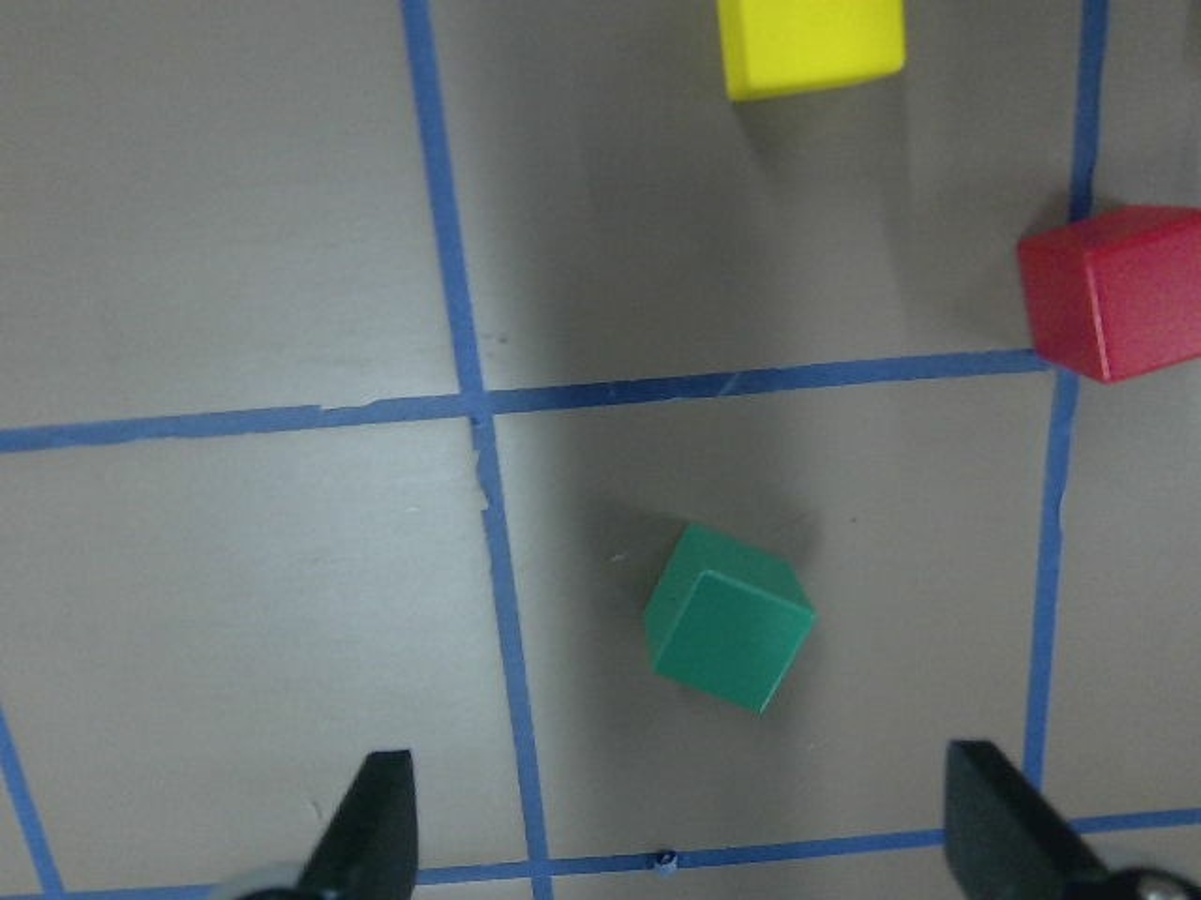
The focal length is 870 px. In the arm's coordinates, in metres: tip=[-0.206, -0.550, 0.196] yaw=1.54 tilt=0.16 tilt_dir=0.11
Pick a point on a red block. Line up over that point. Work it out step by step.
Red block: at (1111, 280)
Going straight down, the gripper lands at: (626, 457)
Error right in the picture ~ 0.165 m
Error up in the picture ~ 0.073 m
Picture right, in the arm's axes = (cos(yaw), sin(yaw)) = (cos(1.54), sin(1.54)) = (0.031, 1.000)
Picture up, in the arm's axes = (-sin(yaw), cos(yaw)) = (-1.000, 0.031)
Move = error right * picture right + error up * picture up = 0.165 * (0.031, 1.000) + 0.073 * (-1.000, 0.031) = (-0.068, 0.167) m
New position = tip + move = (-0.206, -0.550) + (-0.068, 0.167) = (-0.274, -0.383) m
Length of the move = sqrt((-0.068)**2 + 0.167**2) = 0.180 m
Lined up to begin with (within 0.02 m)? 0.180 >= 0.02, so no
